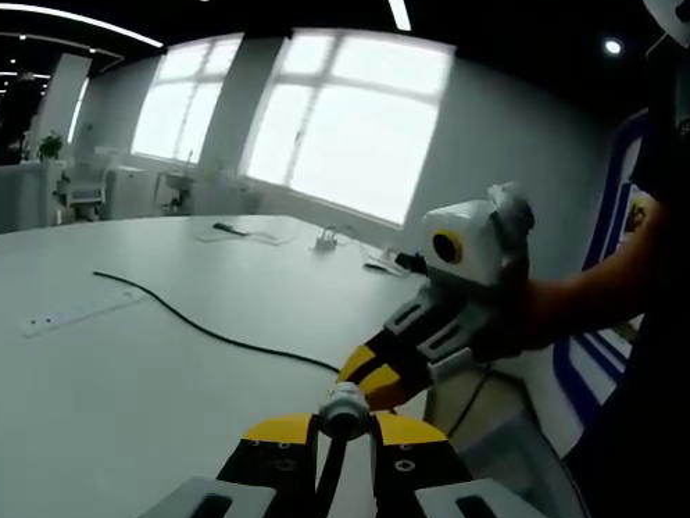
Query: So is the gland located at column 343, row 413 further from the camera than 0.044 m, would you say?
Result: yes
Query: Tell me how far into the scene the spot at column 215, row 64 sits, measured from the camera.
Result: about 2.86 m
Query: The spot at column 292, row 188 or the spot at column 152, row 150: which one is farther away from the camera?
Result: the spot at column 152, row 150
